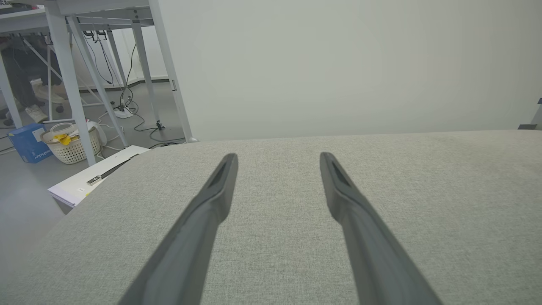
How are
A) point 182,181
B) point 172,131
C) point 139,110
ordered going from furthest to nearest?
1. point 139,110
2. point 172,131
3. point 182,181

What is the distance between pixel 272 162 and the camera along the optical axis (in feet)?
1.188

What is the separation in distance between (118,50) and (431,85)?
3.061 meters

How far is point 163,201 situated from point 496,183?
0.478m

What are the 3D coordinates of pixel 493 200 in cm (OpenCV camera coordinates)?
(28.9, 7.1, 25.2)

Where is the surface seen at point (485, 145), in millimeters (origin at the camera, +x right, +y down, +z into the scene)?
(404, 0, 370)

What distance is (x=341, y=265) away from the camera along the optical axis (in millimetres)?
199

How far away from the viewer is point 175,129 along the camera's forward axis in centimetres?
148.1

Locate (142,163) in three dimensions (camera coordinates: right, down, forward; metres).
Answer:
(-0.256, 0.035, 0.411)

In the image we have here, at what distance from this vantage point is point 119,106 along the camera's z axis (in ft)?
6.188

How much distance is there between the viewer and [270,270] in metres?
0.201

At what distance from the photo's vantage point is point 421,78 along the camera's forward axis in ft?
1.821

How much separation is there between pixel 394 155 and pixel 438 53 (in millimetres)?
387

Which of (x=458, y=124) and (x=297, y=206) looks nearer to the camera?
(x=297, y=206)

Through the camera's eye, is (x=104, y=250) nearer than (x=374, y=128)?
Yes

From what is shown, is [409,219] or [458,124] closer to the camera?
[409,219]

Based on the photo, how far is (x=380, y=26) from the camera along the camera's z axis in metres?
0.489

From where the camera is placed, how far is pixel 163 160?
406 mm

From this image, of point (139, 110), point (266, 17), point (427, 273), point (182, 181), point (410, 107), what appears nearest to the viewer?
point (427, 273)

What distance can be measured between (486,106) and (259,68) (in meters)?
0.710

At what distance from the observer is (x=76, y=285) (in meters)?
0.198

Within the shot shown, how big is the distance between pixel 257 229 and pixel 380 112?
524 mm

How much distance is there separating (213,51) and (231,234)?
1.448ft
